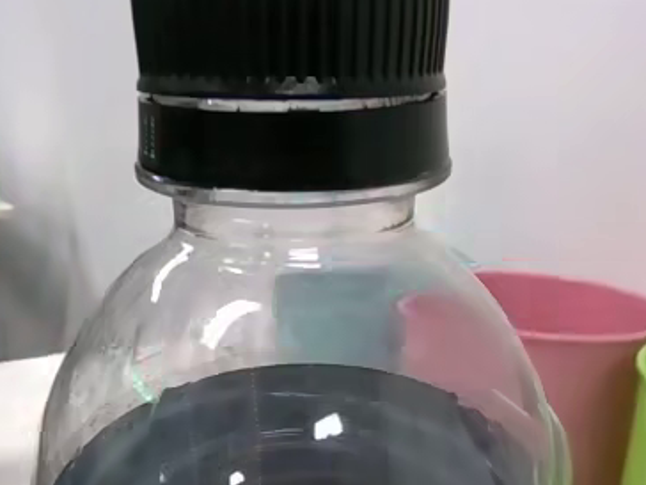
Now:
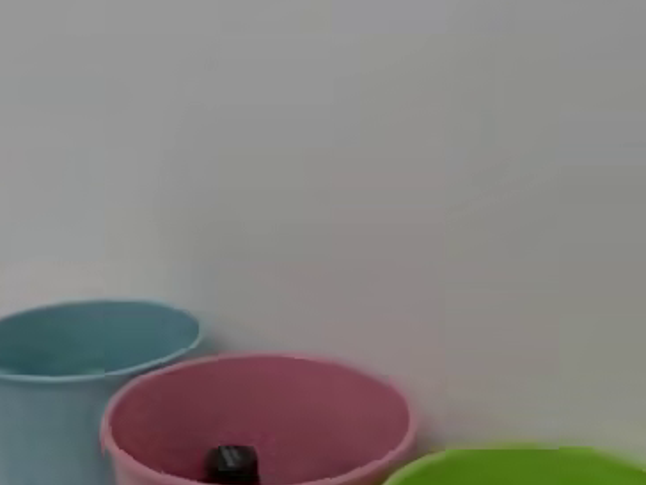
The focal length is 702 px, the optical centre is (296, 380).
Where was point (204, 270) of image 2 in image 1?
[464, 208]
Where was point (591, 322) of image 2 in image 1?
out of view
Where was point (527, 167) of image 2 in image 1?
out of view
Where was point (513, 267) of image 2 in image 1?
out of view
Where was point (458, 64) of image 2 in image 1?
out of view
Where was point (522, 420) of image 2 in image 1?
out of view
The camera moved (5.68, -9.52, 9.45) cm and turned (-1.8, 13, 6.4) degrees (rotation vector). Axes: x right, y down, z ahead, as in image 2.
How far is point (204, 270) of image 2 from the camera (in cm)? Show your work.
Match in image 1: (464, 208)
Lens distortion: small
Without the rotation = (464, 208) rotated by (1.8, -13, -6.4) degrees = (282, 180)
Parallax in y = 180 − 270 = -90 px
Pixels from centre = 180 − 380 = -200 px
Depth = (focal length × move down − pixels from centre × move ahead) ÷ parallax = (702 × (-9.52) − (-200) × 9.45) ÷ (-90) = (-6683.04 − (-1890)) ÷ (-90) = -4793.04 ÷ (-90) = 53.3 cm
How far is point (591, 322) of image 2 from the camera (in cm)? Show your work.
Match in image 1: out of view, so can't triangulate
Depth by eye ≈ 33.9 cm
